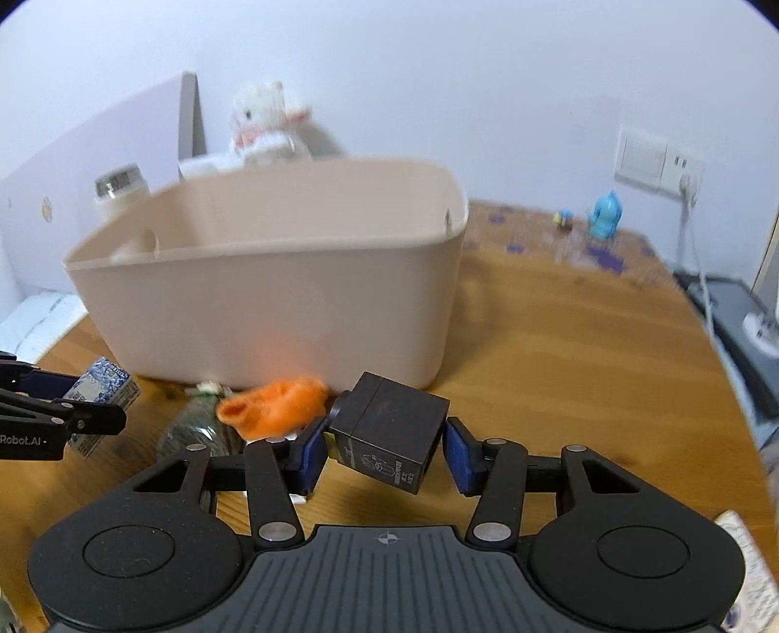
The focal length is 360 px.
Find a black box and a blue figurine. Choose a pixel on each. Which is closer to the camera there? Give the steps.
Black box: at (385, 429), depth ≈ 11.8 cm
Blue figurine: at (607, 212), depth ≈ 42.4 cm
Depths: 11.8 < 42.4
Closer to the camera: black box
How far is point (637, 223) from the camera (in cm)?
48.0
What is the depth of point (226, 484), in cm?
8.3
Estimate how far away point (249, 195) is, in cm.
32.5
